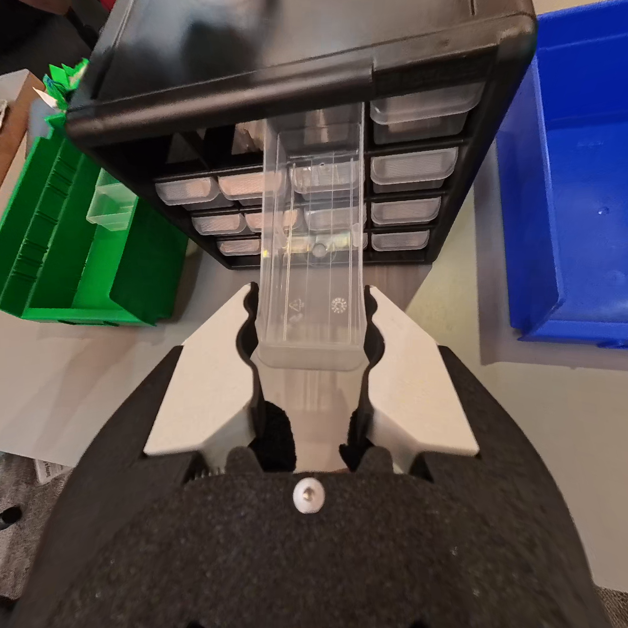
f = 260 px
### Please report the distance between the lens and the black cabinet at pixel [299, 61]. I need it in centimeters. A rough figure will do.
13 centimeters

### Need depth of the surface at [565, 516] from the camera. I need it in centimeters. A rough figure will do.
5 centimeters

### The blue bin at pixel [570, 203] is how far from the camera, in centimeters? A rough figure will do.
29 centimeters

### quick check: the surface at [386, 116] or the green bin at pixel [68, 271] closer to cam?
the surface at [386, 116]

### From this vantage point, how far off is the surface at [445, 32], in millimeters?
116 millimeters

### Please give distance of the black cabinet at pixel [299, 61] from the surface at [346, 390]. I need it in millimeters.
269 millimeters

